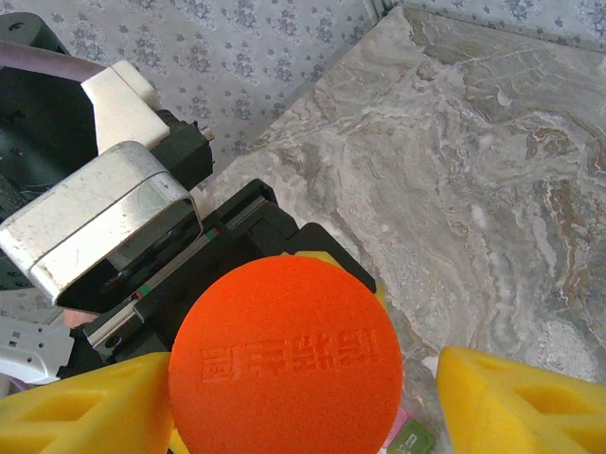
**Horizontal alignment with the case at pixel (409, 432) requires moving which way, left or right?**
I'm going with right.

**How far am I from the cap at pixel (285, 355), measured at the fingertips?**
20 mm, roughly.

**As viewed from the wrist camera, by how much is the case at pixel (409, 432) above or below the gripper's line?**
248 mm down relative to the gripper axis.

**How much more must the gripper move forward for its fingers to be level with the case at pixel (409, 432)?**
Estimated 158 mm.

